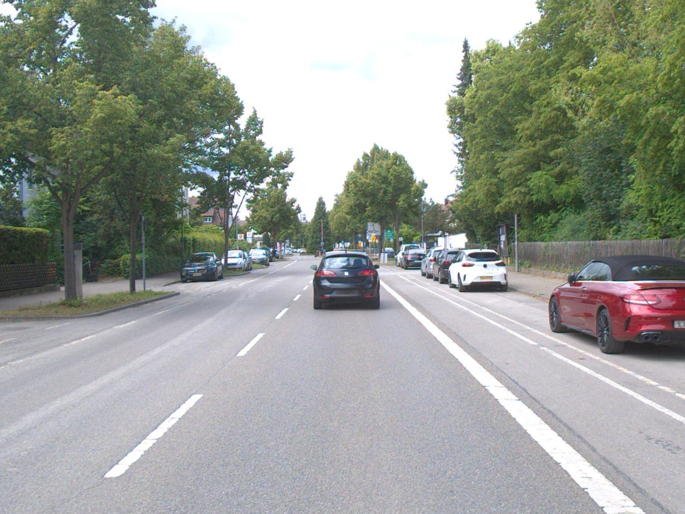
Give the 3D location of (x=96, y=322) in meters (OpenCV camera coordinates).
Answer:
(-5.74, 1.44, 17.87)

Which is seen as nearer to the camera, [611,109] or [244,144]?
[611,109]

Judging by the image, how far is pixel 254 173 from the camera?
52431 millimetres

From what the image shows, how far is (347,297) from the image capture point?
730 inches

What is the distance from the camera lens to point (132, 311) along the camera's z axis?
2122 centimetres

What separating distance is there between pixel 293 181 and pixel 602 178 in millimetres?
26777

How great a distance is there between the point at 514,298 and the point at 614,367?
13.4 meters

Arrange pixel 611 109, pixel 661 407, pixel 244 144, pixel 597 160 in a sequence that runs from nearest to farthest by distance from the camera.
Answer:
pixel 661 407
pixel 611 109
pixel 597 160
pixel 244 144

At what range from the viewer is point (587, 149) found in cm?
2638

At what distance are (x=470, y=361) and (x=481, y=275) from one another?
53.4 ft

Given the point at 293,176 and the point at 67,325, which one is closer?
the point at 67,325

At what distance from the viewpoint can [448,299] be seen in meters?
22.8

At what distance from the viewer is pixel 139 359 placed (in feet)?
36.8

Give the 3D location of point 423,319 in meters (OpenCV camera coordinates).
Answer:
(1.79, 1.30, 16.66)

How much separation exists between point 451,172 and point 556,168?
53.7 feet

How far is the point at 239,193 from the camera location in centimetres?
5069

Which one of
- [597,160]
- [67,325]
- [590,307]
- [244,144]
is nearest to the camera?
[590,307]

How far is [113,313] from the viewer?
66.4 feet

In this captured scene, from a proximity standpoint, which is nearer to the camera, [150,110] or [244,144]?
[150,110]

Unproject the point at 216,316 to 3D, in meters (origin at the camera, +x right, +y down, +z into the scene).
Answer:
(-3.01, 1.35, 18.26)

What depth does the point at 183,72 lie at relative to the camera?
21.3 meters

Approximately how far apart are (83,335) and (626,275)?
397 inches

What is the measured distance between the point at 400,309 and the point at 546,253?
15.8m
